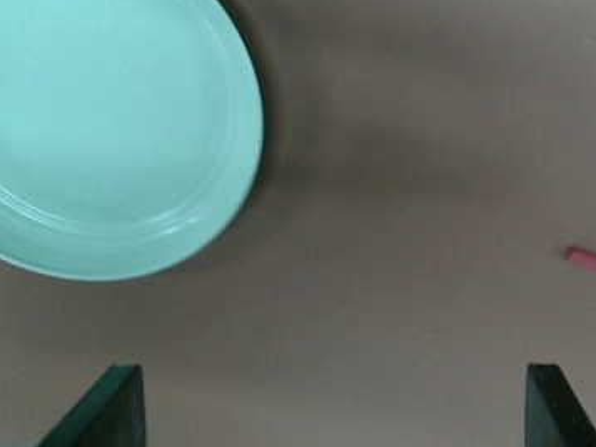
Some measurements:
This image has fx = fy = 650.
- Up or down, going by the wrist camera, to point the end effector at the green plate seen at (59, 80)?
1) up
2) down
- 1)
- At what distance from the camera does the green plate appear?
1) 34.4 centimetres
2) 22.0 centimetres
- 1)
- Lateral offset direction of the green plate relative to the TCP: left or right?
1) left
2) right
- 1)
